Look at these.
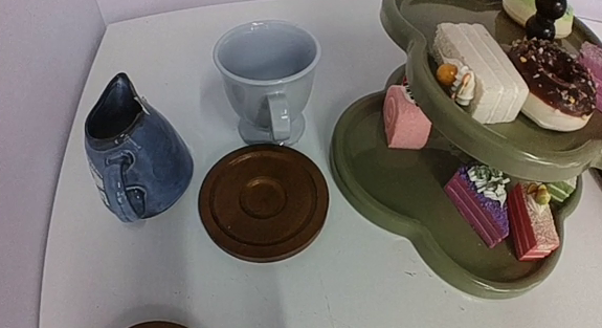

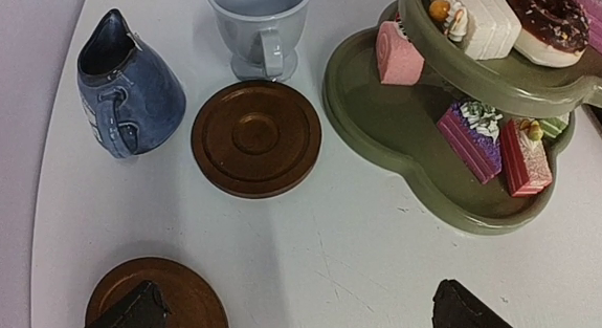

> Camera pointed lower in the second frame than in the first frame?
yes
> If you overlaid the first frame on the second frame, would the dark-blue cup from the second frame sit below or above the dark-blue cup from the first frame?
above
